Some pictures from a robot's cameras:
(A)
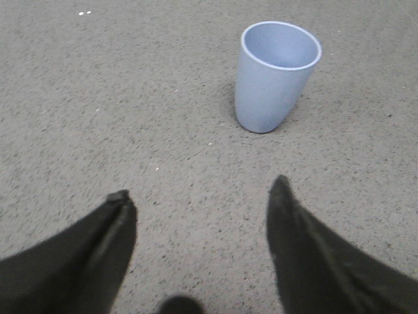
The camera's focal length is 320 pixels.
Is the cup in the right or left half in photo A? Right.
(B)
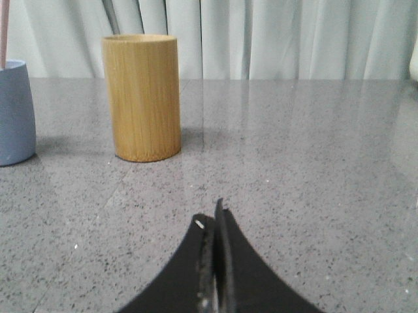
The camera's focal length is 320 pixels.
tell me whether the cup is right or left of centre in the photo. Left.
